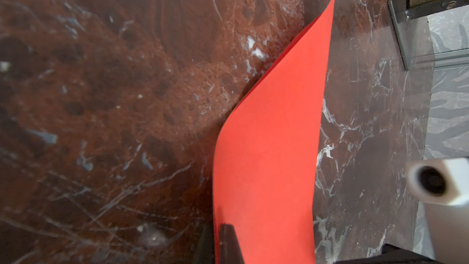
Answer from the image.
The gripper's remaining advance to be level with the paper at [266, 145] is 3.5 centimeters.
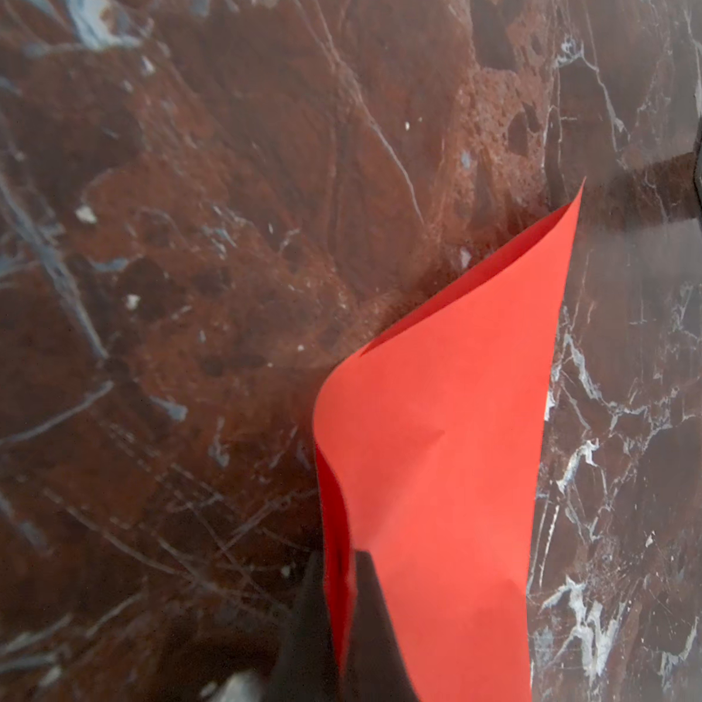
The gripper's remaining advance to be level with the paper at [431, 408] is 3.3 centimeters.
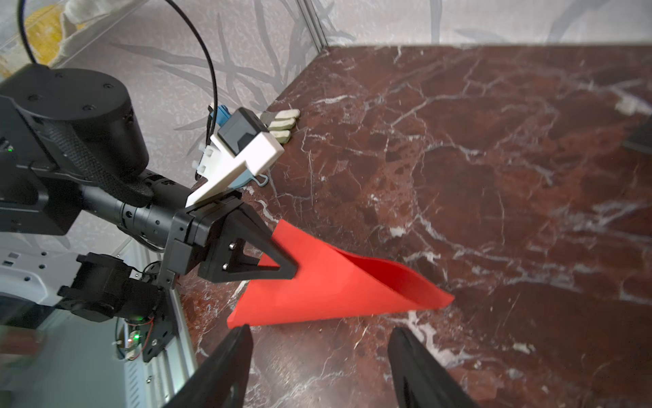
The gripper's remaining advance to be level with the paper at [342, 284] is 9.5 centimeters.
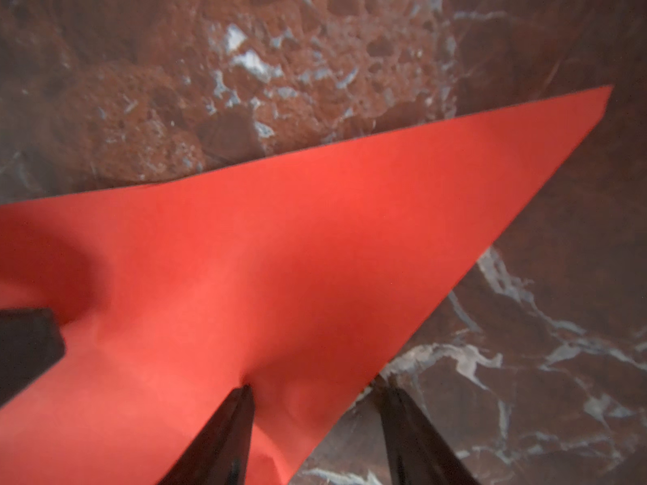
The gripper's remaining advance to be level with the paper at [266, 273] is 1.0 centimeters.
